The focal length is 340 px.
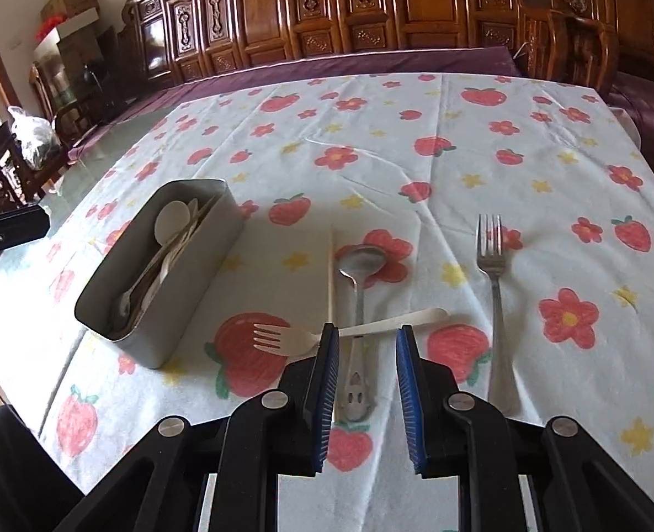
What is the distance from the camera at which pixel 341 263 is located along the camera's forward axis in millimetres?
304

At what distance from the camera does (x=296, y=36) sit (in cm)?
117.3

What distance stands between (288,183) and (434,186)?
178mm

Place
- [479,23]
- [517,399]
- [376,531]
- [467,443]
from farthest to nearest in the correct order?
[479,23] → [517,399] → [376,531] → [467,443]

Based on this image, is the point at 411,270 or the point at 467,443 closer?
the point at 467,443

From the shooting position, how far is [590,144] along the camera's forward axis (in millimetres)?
347

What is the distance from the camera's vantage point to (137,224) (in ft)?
1.20

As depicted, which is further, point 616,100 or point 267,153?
point 616,100

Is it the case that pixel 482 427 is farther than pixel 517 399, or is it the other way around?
pixel 517 399

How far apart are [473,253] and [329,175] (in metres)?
0.20

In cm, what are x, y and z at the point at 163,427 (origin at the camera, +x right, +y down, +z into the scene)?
(-4.1, 3.9, 7.0)

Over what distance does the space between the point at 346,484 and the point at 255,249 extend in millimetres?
242

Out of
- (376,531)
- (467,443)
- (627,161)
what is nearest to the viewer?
(467,443)

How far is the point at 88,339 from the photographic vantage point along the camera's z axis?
0.33 meters

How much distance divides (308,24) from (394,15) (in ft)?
1.17

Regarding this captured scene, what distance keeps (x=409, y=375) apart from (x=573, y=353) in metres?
0.20

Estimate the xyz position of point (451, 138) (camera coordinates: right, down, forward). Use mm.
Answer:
(163, -170, 408)

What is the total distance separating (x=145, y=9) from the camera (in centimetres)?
126.5

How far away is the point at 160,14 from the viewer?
127.4 centimetres

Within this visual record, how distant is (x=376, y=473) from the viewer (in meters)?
0.19

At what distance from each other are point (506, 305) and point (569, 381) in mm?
82

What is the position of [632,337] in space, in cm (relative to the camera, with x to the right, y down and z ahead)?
(24.5, 6.3, 18.9)

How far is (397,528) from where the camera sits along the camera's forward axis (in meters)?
0.17
